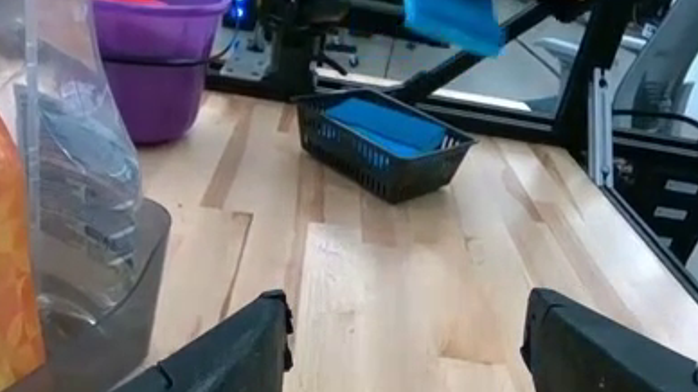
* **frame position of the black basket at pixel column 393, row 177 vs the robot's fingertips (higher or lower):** higher
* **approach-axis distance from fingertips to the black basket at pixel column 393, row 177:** 15 inches
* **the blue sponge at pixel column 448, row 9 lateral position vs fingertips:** 2 inches right
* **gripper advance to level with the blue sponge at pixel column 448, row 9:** 13 inches
